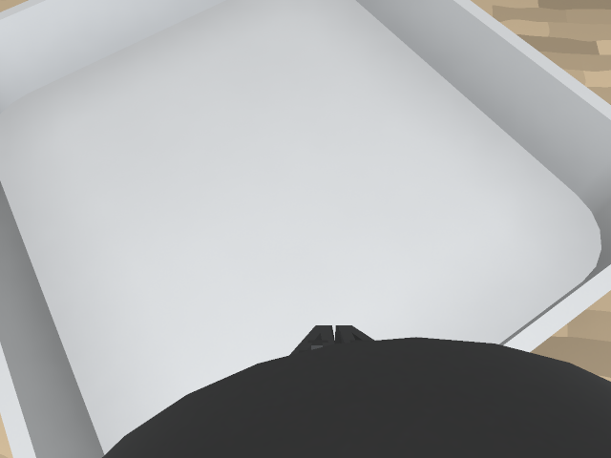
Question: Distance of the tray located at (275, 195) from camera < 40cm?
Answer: yes

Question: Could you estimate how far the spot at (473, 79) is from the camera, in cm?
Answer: 21.3

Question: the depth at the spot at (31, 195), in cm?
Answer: 21.4

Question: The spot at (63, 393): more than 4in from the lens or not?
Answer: yes

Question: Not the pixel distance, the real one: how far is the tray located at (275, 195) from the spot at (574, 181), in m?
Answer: 0.132

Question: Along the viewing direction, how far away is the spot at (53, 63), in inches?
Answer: 9.5

